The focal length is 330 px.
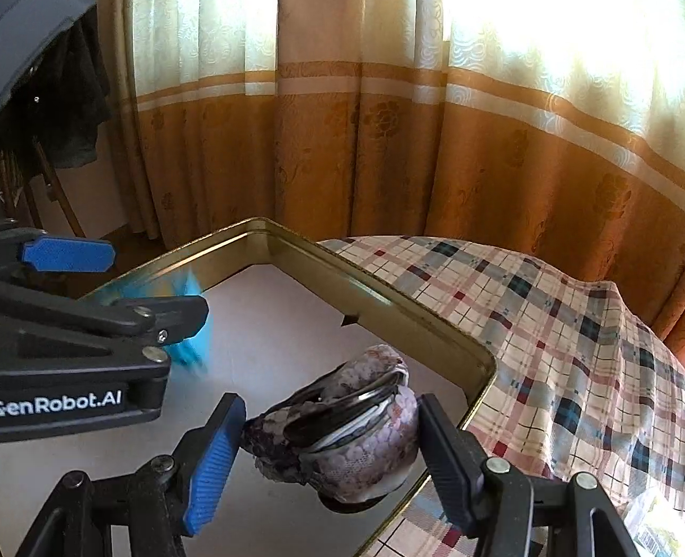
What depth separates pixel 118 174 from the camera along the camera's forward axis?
4.144ft

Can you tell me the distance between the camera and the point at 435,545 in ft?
0.366

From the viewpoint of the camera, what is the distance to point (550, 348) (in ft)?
0.717

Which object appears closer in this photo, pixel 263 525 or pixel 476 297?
pixel 263 525

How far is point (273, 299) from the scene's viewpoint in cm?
22.7

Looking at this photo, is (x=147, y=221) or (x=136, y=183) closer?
(x=136, y=183)

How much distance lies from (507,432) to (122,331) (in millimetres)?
201

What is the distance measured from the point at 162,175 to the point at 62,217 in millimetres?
516

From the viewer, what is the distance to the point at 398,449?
86mm

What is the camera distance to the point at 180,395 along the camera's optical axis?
15.9cm

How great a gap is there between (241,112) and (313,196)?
343 millimetres

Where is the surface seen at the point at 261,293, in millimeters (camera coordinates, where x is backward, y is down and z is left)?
(-230, 11, 58)

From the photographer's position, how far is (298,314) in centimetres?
21.7

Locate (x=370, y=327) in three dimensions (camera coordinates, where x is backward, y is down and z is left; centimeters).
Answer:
(-20.7, 3.1, -1.8)

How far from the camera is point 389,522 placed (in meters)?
0.084

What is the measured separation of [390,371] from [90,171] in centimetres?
168.2

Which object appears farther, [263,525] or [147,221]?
[147,221]

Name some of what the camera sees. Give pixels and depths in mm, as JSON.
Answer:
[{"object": "patterned coin purse", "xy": [350, 440], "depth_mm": 82}]
